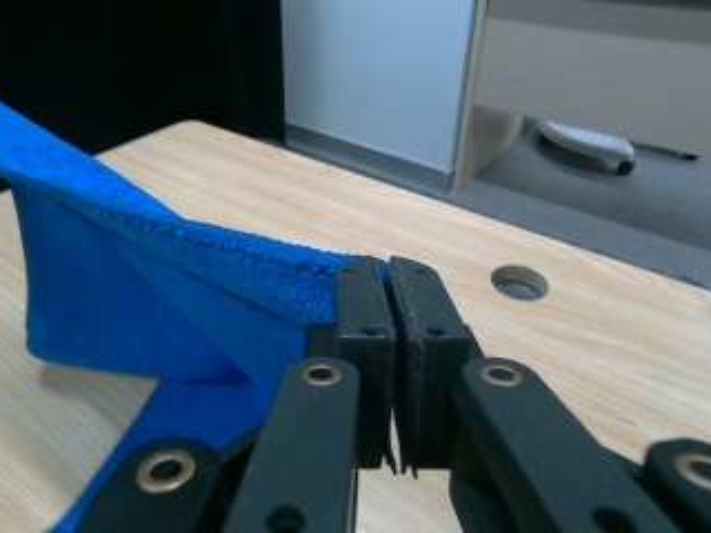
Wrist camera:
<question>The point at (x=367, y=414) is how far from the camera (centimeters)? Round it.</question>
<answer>8 centimeters, roughly.</answer>
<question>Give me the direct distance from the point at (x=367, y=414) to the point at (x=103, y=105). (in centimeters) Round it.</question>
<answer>Around 147 centimeters, point to point.</answer>
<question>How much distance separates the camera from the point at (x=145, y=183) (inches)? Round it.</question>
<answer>23 inches.</answer>
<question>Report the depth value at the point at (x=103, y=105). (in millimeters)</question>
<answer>Depth: 1288 millimeters.</answer>
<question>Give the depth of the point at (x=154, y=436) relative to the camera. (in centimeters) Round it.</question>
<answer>Estimated at 31 centimeters.</answer>
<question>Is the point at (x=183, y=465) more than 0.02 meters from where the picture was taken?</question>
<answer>yes</answer>
